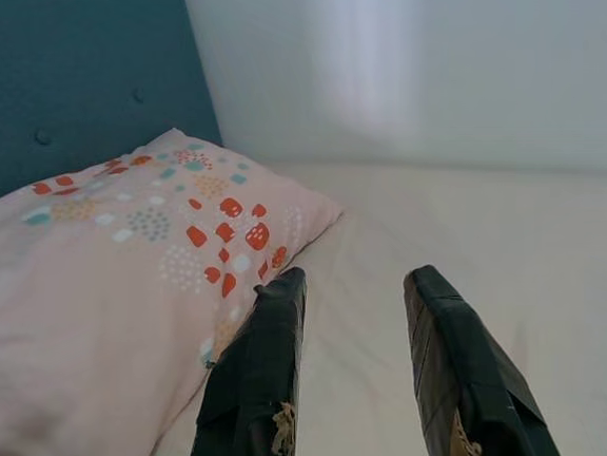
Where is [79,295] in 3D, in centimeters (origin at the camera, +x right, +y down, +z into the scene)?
(-23.7, 7.1, 45.7)

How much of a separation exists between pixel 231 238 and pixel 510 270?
39.2 centimetres

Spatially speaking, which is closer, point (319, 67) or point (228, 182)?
point (228, 182)

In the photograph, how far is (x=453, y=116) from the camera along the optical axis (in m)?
0.837

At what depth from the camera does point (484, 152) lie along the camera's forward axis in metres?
0.852

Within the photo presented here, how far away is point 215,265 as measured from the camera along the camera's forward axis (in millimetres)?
553

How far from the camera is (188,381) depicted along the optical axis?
495 mm

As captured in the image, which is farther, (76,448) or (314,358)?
(314,358)

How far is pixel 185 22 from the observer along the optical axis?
91.0 cm

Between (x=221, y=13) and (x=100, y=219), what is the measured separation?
564mm

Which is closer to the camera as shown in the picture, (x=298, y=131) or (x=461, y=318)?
(x=461, y=318)

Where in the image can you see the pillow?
(112,259)

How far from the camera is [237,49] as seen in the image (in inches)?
36.13

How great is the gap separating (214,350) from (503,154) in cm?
66.2

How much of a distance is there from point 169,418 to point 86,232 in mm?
235

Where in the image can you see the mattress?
(481,236)

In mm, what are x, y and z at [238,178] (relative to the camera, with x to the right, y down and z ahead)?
(-102, -77, 683)

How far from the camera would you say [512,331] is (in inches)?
19.89

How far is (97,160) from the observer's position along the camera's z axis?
0.728 metres
